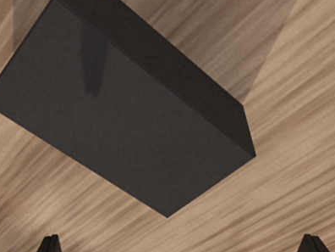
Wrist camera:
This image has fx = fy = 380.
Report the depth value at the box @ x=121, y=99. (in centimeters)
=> approximately 12.2 centimeters
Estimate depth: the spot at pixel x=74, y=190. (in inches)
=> approximately 7.6 inches
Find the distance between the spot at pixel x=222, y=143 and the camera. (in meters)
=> approximately 0.132 meters
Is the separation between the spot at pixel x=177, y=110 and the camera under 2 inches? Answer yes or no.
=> no
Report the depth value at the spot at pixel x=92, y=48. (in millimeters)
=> approximately 111 millimeters
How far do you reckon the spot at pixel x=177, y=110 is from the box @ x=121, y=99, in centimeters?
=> approximately 1.8 centimeters
